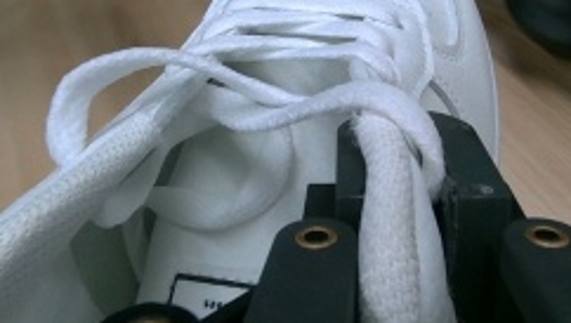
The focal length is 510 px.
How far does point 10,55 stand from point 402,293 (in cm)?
44.5

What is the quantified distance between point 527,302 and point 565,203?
20.6 cm

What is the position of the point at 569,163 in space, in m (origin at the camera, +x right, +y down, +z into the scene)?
(0.146, 0.002, 0.247)

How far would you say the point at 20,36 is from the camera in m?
0.443

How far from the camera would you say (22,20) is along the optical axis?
1.496ft

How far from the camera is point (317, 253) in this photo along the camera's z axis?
70mm

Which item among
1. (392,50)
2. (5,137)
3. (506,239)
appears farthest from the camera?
(5,137)

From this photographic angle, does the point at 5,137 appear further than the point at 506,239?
Yes

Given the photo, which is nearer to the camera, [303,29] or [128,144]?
[128,144]

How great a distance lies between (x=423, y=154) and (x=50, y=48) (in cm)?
40.4

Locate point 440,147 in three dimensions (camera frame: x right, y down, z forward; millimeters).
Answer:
(27, -2, 88)

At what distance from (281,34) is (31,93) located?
0.327 meters

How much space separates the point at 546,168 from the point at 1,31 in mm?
436

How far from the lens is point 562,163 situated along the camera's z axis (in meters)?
0.248

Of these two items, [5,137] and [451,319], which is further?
[5,137]

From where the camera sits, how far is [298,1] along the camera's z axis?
0.139 m

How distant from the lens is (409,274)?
0.224ft

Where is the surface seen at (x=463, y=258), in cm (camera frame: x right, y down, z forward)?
(2.7, 1.5, 7.7)

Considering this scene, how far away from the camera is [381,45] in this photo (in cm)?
12.4

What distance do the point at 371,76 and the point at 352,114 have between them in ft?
0.059

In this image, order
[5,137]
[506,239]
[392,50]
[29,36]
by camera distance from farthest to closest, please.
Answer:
[29,36], [5,137], [392,50], [506,239]

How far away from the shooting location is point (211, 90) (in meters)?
0.122

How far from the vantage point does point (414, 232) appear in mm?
75
